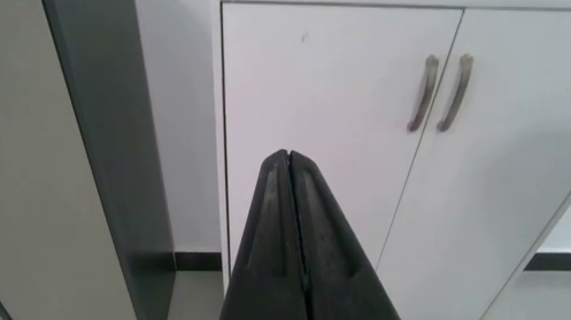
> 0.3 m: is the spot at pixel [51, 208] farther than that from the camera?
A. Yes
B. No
A.
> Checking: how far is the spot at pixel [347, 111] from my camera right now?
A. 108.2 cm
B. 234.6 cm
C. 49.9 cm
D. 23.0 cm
C.
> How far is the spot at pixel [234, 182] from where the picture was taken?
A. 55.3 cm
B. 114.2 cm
A.
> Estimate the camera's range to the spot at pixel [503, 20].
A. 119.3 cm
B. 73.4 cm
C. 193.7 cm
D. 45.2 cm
D.
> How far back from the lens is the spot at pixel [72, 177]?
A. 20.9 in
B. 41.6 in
A.
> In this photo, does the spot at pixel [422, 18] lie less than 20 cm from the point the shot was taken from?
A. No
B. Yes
A.
